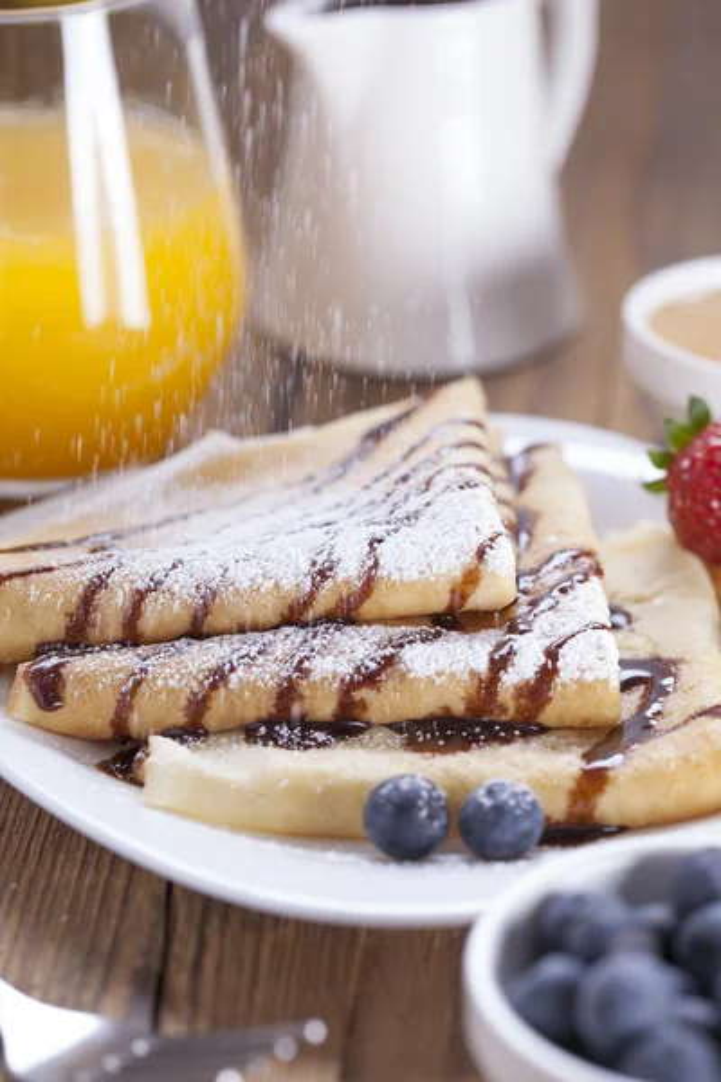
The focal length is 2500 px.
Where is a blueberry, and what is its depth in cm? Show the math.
Location: (592, 926)
Opposite edges: (538, 920), (657, 935)
Size in pixels = √((657 - 538)² + (935 - 920)²) = 120 px
Real size ≈ 1.7 cm
Distance from the camera = focal length × real size / size in pixels = 2500 × 1.7 / 120 = 35.4 cm
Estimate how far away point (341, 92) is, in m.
0.606
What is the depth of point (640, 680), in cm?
44.7
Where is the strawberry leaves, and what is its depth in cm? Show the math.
Location: (678, 439)
Opposite edges: (646, 489), (702, 399)
Size in pixels = √((702 - 646)² + (489 - 399)²) = 106 px
Real size ≈ 2.2 cm
Distance from the camera = focal length × real size / size in pixels = 2500 × 2.2 / 106 = 51.9 cm
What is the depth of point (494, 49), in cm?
60.7
